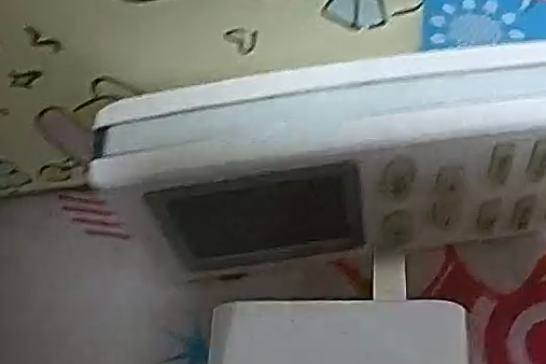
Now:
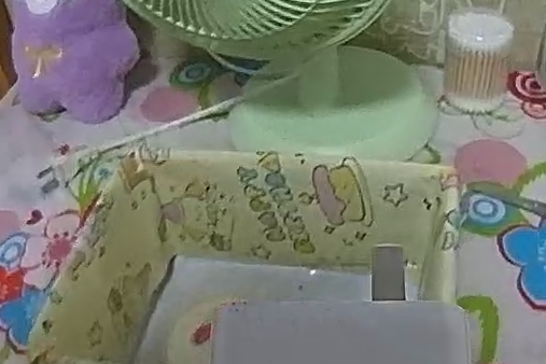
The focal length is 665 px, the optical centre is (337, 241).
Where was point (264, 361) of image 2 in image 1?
moved
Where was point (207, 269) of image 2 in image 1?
out of view
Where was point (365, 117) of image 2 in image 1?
out of view
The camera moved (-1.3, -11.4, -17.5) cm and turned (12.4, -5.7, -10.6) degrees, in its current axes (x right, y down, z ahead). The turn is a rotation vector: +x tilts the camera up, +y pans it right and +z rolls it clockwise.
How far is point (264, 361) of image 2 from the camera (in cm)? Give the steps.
In image 1: it moved, so can't triangulate
Estimated depth ~ 11.1 cm
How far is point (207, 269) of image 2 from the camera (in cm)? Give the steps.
In image 1: out of view, so can't triangulate
Estimated depth ~ 43.0 cm
